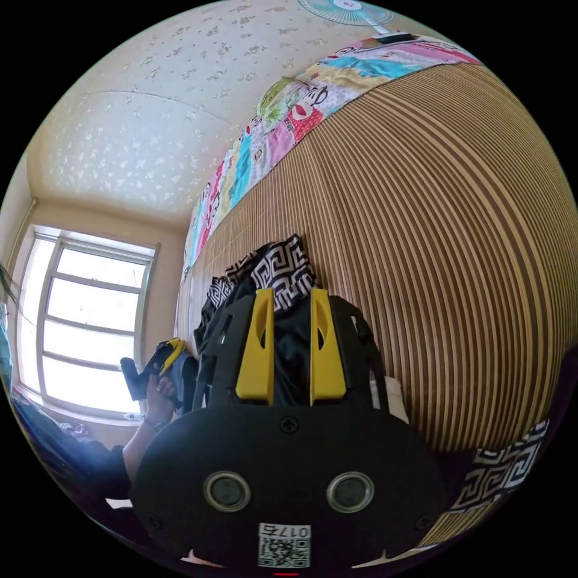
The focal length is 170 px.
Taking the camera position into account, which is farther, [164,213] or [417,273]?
[164,213]

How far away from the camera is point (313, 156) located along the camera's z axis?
23.5cm

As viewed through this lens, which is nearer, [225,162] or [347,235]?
[347,235]

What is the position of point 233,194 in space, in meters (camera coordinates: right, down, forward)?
(-0.194, -0.345, 0.501)

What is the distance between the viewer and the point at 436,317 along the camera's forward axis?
103 mm

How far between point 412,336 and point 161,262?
1695 mm

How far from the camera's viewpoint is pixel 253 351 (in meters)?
0.074

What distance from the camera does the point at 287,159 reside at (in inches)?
11.82

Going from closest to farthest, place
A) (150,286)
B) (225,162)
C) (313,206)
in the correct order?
(313,206) < (225,162) < (150,286)

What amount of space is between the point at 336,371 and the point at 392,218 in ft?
0.504

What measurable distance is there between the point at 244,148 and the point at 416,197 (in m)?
0.767

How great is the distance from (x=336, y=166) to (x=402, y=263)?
175 mm

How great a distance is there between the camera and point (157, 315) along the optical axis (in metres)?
1.142

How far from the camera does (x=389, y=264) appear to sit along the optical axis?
13.8 centimetres

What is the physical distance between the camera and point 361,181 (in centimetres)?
16.7

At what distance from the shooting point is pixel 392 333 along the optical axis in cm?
12.8

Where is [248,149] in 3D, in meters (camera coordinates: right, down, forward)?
(-0.166, -0.590, 0.522)

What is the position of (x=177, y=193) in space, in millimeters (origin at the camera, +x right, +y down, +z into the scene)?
(-886, -797, 1015)

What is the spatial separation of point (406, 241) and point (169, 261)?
1.660 metres

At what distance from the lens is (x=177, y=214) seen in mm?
1220

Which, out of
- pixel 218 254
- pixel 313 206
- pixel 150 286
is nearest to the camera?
pixel 313 206

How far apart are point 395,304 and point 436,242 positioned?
0.219ft

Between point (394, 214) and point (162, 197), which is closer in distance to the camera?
point (394, 214)
